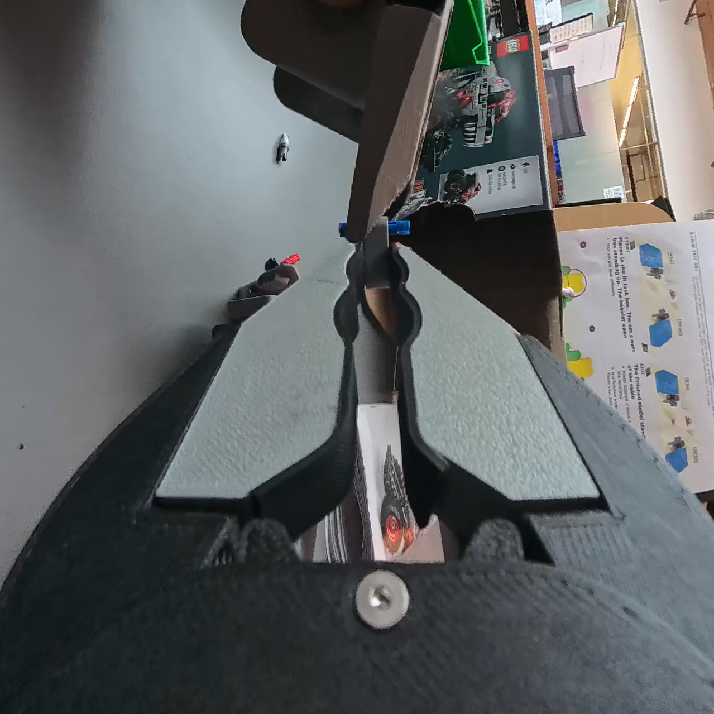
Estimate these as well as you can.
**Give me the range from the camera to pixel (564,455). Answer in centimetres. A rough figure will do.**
The depth is 7 centimetres.

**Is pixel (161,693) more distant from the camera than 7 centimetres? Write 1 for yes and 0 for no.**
0

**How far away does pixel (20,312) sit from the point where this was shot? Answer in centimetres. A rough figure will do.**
Around 14 centimetres.

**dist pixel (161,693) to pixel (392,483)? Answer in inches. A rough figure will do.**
Looks like 11 inches.

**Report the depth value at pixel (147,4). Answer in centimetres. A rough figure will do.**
It's roughly 17 centimetres from the lens.

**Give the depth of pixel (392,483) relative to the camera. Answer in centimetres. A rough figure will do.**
The camera is 31 centimetres from pixel (392,483).

